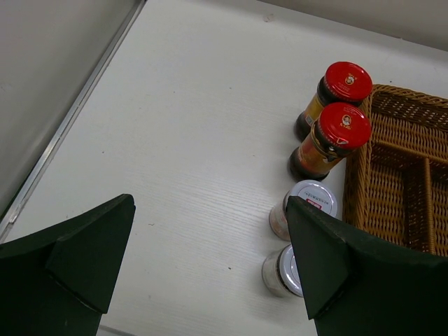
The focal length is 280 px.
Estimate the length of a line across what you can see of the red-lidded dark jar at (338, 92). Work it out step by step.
Physical span ≈ 14.7 cm
Edges: (298, 138), (360, 67)
Span in the image = √((360 − 298)² + (138 − 67)²) = 94 px
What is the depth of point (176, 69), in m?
0.518
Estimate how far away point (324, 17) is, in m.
0.628
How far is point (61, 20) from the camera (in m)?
0.453
